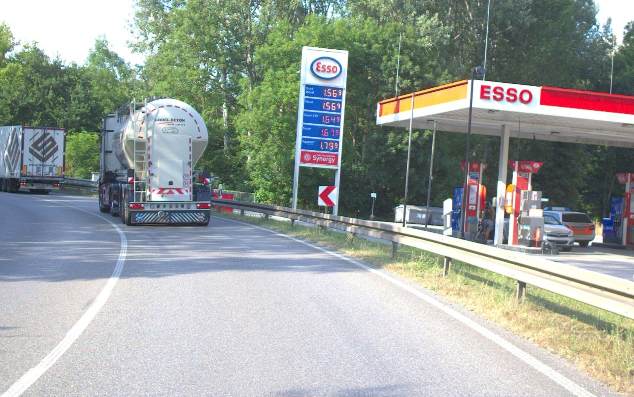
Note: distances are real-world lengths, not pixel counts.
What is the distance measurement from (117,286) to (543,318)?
242 inches

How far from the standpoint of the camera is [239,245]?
2512 centimetres

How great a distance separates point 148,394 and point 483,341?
3957 millimetres

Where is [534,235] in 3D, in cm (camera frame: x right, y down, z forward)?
(773, 144, 3988)

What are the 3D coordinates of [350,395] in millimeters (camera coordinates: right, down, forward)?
(252, 1420, 8069)

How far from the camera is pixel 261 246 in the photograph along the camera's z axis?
82.6ft

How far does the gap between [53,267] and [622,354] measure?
11684 millimetres

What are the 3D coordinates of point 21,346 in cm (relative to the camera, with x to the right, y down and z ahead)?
(-264, 135, 1019)

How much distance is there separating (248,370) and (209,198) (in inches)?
958

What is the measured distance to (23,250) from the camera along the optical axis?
2253 centimetres

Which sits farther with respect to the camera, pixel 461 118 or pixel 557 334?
pixel 461 118

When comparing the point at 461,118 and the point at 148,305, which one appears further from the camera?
the point at 461,118

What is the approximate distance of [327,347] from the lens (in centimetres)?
1029

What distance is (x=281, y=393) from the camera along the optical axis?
816 cm

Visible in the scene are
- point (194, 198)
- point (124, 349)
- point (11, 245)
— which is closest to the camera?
point (124, 349)

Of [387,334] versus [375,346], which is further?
[387,334]

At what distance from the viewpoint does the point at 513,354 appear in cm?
1004

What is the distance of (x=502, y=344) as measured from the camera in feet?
34.8

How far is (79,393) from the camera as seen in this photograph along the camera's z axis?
8063 mm

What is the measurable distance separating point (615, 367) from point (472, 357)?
1.31m

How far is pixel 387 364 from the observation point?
9.45 meters

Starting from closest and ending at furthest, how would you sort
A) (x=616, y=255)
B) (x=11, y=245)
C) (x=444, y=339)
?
(x=444, y=339)
(x=11, y=245)
(x=616, y=255)

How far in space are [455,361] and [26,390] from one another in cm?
361
